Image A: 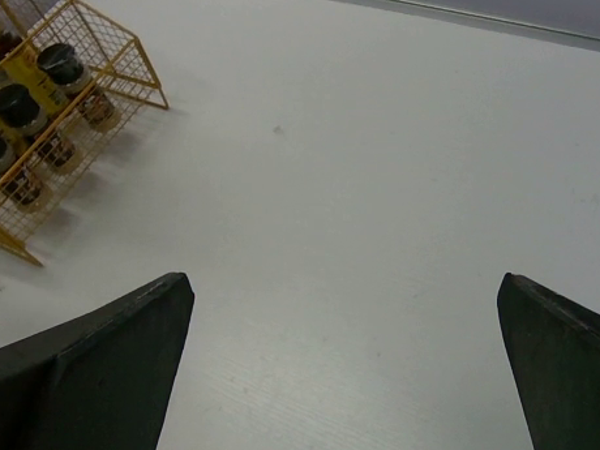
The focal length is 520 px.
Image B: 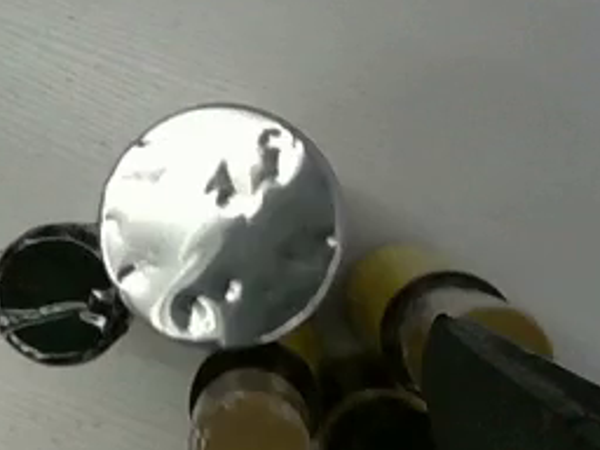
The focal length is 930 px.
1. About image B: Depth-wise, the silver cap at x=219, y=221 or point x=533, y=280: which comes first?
The silver cap at x=219, y=221
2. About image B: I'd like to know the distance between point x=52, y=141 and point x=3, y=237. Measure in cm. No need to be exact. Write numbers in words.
Four centimetres
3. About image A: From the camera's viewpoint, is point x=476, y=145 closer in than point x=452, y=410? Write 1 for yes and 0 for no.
0
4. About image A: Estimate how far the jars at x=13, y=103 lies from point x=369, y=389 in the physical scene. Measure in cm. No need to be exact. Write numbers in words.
Forty-four centimetres
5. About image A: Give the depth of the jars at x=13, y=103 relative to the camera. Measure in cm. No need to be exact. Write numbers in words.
Fifty-two centimetres
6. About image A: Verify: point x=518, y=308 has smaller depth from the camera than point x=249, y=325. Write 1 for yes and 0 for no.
1
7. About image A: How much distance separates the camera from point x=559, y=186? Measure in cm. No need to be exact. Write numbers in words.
Fifty-four centimetres
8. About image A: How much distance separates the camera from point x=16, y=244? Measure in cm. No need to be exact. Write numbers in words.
Fifty-seven centimetres
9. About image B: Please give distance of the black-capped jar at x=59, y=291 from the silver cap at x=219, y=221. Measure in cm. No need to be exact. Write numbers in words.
Seven centimetres
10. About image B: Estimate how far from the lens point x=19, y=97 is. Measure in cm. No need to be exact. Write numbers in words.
Thirty-six centimetres
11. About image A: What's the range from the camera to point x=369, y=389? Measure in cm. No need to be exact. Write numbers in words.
Forty-six centimetres
